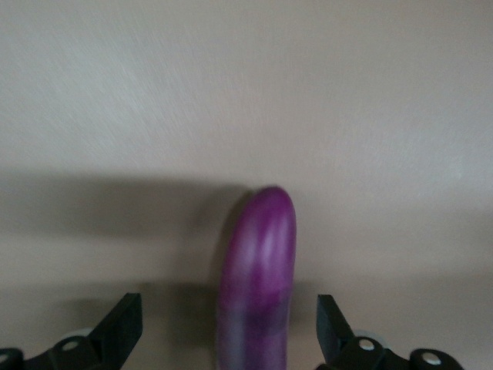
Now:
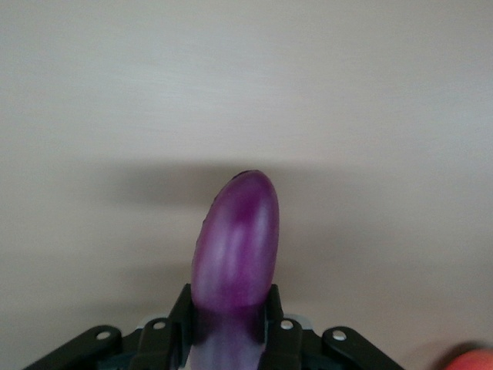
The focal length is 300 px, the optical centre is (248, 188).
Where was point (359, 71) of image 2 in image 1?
[226, 50]
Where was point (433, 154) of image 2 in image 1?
[315, 163]
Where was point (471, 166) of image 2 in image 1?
[355, 179]
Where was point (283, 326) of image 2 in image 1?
on the gripper
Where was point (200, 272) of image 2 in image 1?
moved
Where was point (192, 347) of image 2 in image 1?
on the gripper
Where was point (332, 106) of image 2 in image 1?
[190, 91]
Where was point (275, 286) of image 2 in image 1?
on the gripper
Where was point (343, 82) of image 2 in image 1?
[205, 61]
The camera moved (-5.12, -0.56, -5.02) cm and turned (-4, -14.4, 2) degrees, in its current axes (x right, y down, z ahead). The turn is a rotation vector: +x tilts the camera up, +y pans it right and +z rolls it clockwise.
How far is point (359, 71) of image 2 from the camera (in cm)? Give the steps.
In image 1: (226, 50)
Lens distortion: small
Without the rotation = (226, 50) rotated by (4, 14.4, -2) degrees = (297, 21)
Parallax in x = 297 - 359 = -62 px
Pixels from centre = 297 - 248 = 49 px
Depth = (focal length · move right - pixels from centre · move ahead) / parallax = (300 · (-5.12) - 49 · (-5.02)) / (-62) = (-1536 - (-245.98)) / (-62) = -1290.02 / (-62) = 20.8 cm
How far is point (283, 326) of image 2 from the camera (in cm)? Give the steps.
In image 1: it moves with the camera, so can't triangulate
Depth ≈ 11.5 cm
